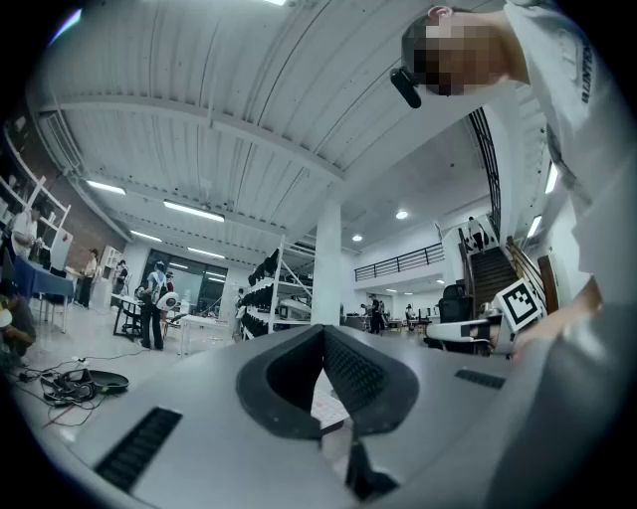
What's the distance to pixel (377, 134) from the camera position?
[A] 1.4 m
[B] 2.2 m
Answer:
A
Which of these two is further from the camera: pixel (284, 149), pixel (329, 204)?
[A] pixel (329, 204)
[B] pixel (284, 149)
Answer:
A
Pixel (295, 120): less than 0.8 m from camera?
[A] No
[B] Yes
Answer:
A
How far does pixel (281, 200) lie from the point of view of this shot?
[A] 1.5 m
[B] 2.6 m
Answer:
B
